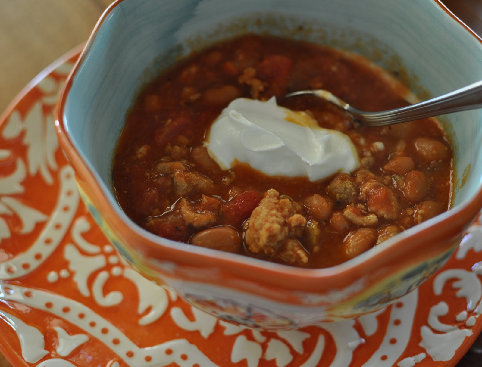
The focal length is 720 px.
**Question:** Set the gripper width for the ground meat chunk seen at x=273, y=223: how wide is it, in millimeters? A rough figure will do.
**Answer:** 19 mm.

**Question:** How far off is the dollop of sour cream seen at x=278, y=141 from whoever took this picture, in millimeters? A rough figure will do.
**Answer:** 240 mm.

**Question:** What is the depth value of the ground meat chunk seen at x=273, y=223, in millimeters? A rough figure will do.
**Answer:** 212 mm.

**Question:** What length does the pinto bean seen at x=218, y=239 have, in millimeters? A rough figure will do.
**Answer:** 15 mm.

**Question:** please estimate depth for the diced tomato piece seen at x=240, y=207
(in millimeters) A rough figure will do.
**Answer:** 226 mm.

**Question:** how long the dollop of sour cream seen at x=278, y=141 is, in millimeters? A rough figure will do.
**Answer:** 51 mm.

